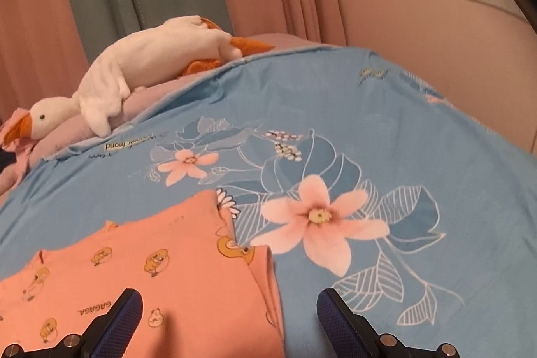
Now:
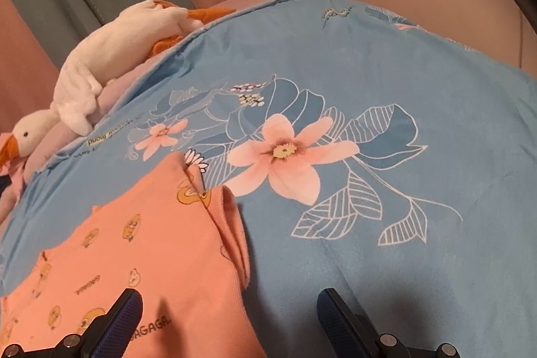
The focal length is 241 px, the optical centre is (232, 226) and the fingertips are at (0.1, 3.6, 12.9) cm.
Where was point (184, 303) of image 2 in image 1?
out of view
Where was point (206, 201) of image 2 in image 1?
[248, 258]
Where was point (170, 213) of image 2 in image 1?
[206, 261]
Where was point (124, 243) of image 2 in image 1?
[146, 277]
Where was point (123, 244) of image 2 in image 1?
[144, 277]
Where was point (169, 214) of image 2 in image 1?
[205, 262]
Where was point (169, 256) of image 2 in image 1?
[202, 307]
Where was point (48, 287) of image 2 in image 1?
[44, 294]
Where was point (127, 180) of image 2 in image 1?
[147, 203]
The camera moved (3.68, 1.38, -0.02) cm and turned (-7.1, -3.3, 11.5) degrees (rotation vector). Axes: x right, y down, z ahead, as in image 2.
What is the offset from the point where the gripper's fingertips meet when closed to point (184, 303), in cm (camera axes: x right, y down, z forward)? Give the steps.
In image 1: out of view, so can't triangulate
Estimated depth ≈ 12.1 cm
Right of the camera ≈ -2.5 cm
Down from the camera ≈ 4.1 cm
From the fingertips = (right, down, depth) - fingertips = (-2.5, 4.1, 12.1) - (0.1, 3.6, 12.9) = (-2.6, 0.5, -0.8) cm
Between the fingers? maybe
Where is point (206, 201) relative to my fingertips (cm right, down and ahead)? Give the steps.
In image 1: (248, 258)
Lens distortion: small
Corrected for the turn = (248, 258) rotated by (7.1, 3.3, -11.5) degrees = (265, 223)
Disparity in x = 265 - 206 = 59 px
Pixels from centre = 265 - 232 = 33 px
Depth = (focal length * move right - pixels from centre * move ahead) / disparity = (241 * 3.68 - 33 * (-0.02)) / 59 = (886.88 - (-0.66)) / 59 = 887.54 / 59 = 15.0 cm
Right of the camera = (x - centre x) * depth / focal length = (206 - 232) * 15.0 / 241 = -1.6 cm
Down from the camera = (y - centre y) * depth / focal length = (201 - 226) * 15.0 / 241 = -1.6 cm
From the fingertips = (right, down, depth) - fingertips = (-1.6, -1.6, 15.0) - (0.1, 3.6, 12.9) = (-1.7, -5.2, 2.1) cm
Between the fingers? no
